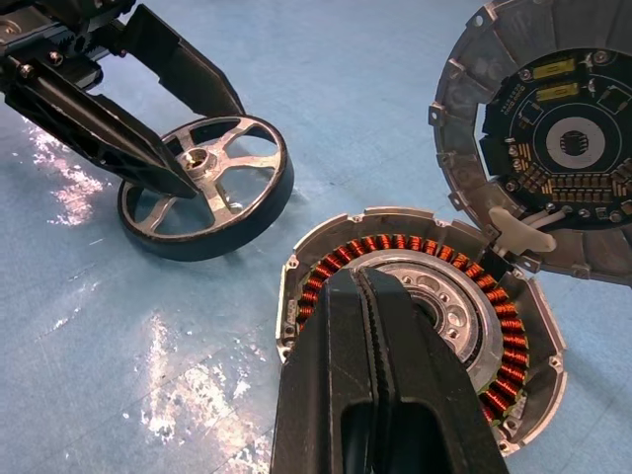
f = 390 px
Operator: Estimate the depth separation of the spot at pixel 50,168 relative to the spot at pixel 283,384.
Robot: 15.5 cm
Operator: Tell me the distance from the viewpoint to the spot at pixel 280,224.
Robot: 20.1 cm
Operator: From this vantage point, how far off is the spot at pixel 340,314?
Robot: 7.7 cm
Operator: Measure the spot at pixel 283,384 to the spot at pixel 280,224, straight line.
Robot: 13.8 cm
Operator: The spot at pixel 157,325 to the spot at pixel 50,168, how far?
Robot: 13.1 cm
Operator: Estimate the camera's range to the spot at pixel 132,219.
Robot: 18.1 cm
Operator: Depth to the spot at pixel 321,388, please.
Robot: 6.2 cm
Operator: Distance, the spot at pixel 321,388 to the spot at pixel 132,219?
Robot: 14.9 cm
